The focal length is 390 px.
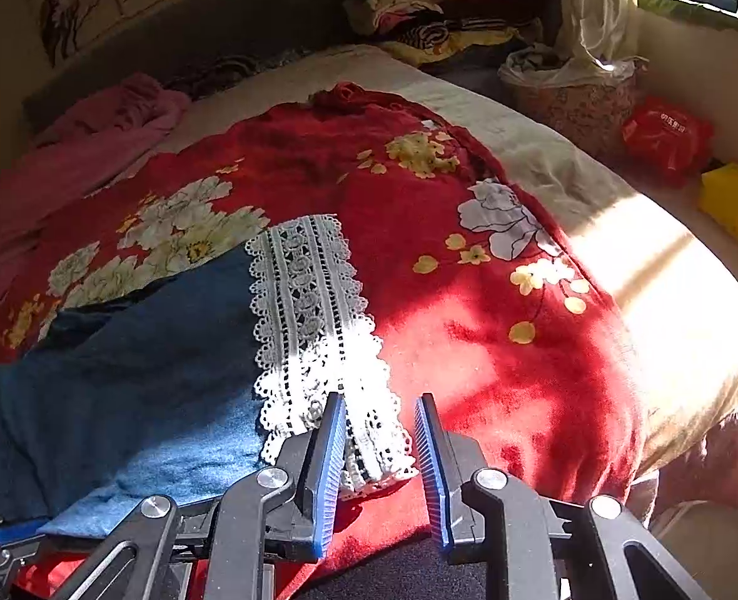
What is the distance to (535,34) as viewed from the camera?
1321 mm

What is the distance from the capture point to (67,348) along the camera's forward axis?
263 millimetres

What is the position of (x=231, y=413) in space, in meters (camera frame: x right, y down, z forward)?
(-0.077, 0.063, 0.198)

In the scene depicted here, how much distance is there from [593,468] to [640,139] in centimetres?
138.3

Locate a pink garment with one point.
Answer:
(37, 193)

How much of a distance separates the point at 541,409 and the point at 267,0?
2255 millimetres

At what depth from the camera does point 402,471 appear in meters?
0.162

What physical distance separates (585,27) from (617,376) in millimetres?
1486

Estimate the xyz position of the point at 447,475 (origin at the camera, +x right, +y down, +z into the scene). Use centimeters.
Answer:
(1.8, 4.0, 8.0)

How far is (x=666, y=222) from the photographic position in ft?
0.823

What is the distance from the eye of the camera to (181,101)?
134.4cm

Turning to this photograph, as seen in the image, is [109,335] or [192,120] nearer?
[109,335]

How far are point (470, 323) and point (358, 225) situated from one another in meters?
0.136

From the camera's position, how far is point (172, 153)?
70.5 centimetres

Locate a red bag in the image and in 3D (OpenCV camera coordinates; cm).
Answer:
(670, 137), at (104.5, -57.9, 94.2)

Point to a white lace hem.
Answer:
(319, 336)

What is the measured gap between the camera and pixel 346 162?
40.0 centimetres

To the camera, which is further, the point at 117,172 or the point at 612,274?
the point at 117,172

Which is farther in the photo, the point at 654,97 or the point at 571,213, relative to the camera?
the point at 654,97

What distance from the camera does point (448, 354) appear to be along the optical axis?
0.665 ft

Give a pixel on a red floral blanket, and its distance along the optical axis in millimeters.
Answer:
(443, 198), 316 millimeters
